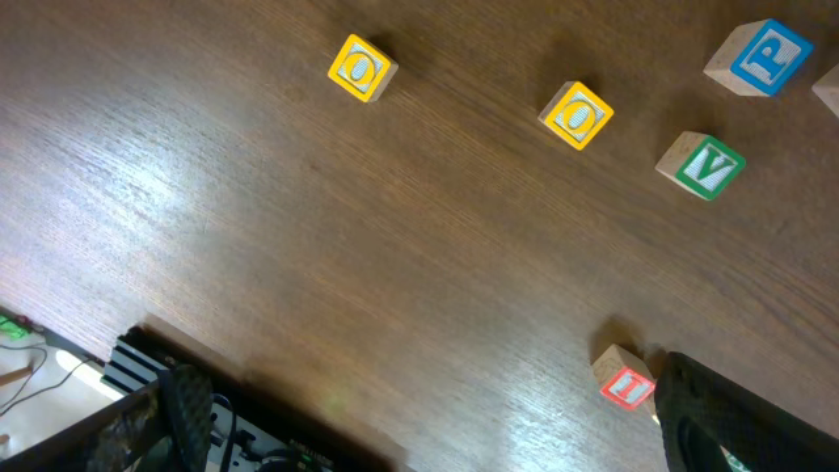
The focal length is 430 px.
Kindly provide the distance between the cube at (362, 70) and the red-faced block at (622, 373).
Answer:
It's about 10.9 inches.
I need the width of the cube at (362, 70).
Answer:
About 1.3 inches, judging by the image.
Determine whether the cube at (362, 70) or the red-faced block at (622, 373) is closer to the camera.
Answer:
Should be the cube.
